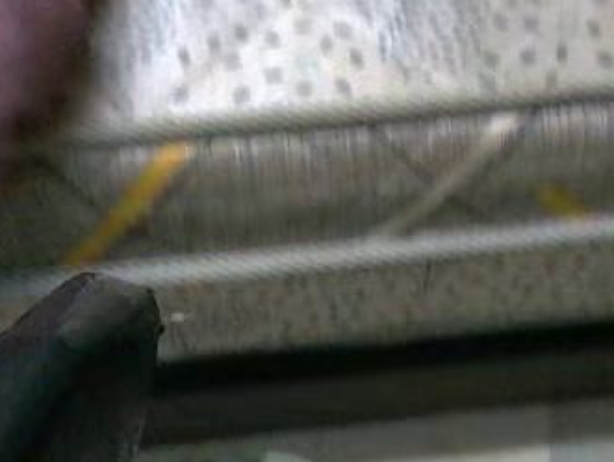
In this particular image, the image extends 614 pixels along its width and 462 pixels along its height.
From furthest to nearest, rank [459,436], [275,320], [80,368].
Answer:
1. [459,436]
2. [275,320]
3. [80,368]

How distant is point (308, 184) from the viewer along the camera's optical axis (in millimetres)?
347

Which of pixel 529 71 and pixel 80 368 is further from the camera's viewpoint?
pixel 529 71

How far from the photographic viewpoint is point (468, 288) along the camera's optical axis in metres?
0.416

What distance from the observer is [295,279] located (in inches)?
15.35

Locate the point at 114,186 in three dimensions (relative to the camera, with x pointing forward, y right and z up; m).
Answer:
(0.341, -0.085, 0.019)

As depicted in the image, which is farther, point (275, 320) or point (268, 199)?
point (275, 320)

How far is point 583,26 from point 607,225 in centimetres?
9.7

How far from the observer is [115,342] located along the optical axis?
8.4 cm

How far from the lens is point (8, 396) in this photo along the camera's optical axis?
0.066 metres

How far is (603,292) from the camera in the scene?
1.448ft

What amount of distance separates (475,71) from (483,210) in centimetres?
6.6

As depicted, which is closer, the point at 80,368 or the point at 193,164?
the point at 80,368

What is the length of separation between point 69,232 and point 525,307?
0.866 feet

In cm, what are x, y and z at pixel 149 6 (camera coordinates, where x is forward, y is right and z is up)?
(37.2, -7.5, 10.7)

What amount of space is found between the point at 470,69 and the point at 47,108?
19.1cm

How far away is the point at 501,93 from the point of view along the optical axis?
13.49 inches

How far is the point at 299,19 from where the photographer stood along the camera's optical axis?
1.203 feet

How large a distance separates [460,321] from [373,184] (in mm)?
151

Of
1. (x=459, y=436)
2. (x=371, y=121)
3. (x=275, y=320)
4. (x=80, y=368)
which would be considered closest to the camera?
(x=80, y=368)

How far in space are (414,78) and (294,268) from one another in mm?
109

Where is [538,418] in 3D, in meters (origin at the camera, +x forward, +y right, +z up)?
(0.692, 0.217, -0.176)

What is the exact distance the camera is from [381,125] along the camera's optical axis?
0.340m
